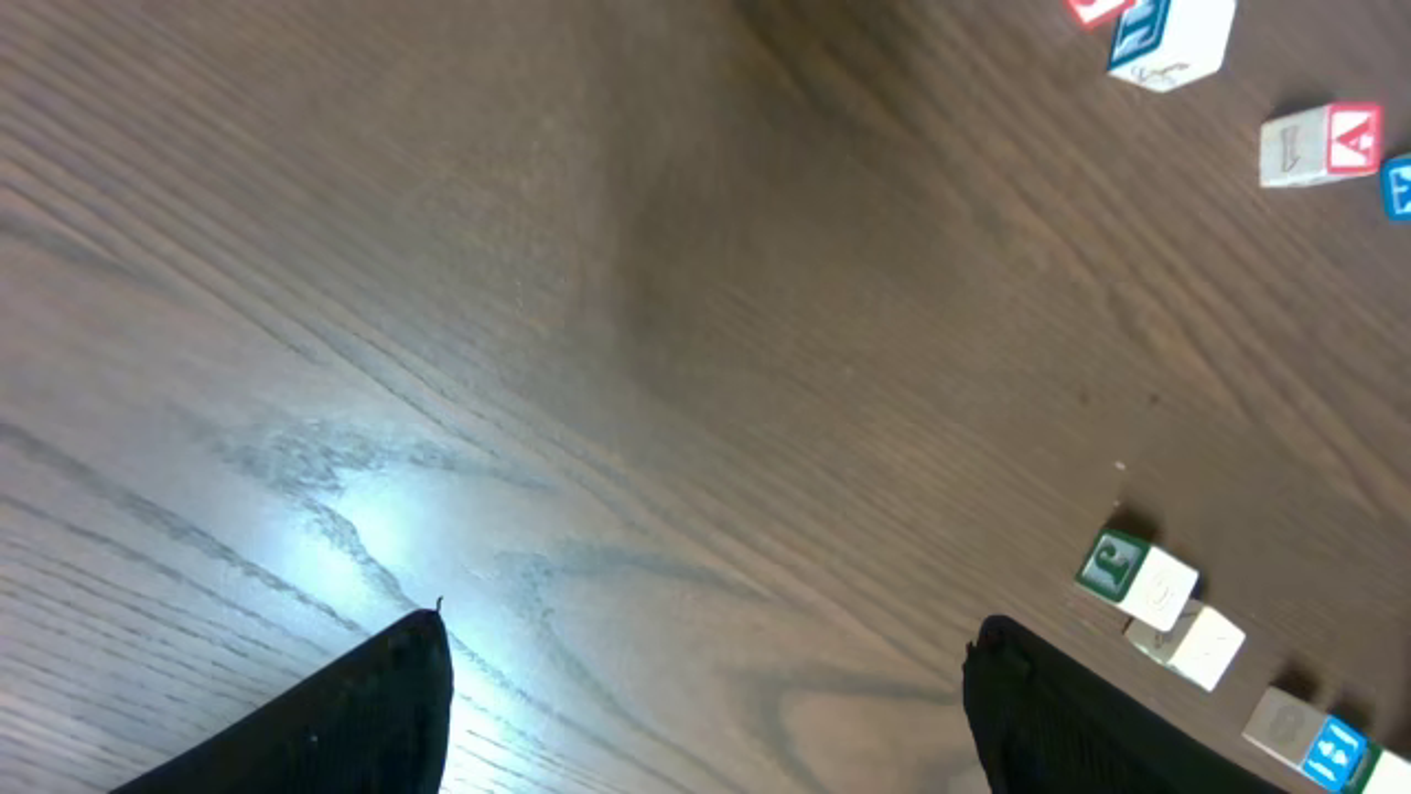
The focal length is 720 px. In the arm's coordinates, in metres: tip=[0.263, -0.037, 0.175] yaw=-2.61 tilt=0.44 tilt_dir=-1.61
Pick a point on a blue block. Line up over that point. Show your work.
Blue block: pixel (1339, 746)
Spot straight below the gripper: (587, 443)
Gap right in the picture ≈ 0.375 m
Gap up in the picture ≈ -0.161 m
Picture right, in the arm's axes = (cos(yaw), sin(yaw)) = (cos(-2.61), sin(-2.61)) = (-0.862, -0.507)
Picture up, in the arm's axes = (-sin(yaw), cos(yaw)) = (0.507, -0.862)
Move = gap right × picture right + gap up × picture up = 0.375 × (-0.862, -0.507) + (-0.161) × (0.507, -0.862) = (-0.405, -0.051) m
Target = tip + move = (0.263, -0.037) + (-0.405, -0.051) = (-0.142, -0.088) m
Distance to move = √((-0.405)² + (-0.051)²) = 0.408 m
Lined up already (within 0.02 m)? 0.408 ≥ 0.02, so no
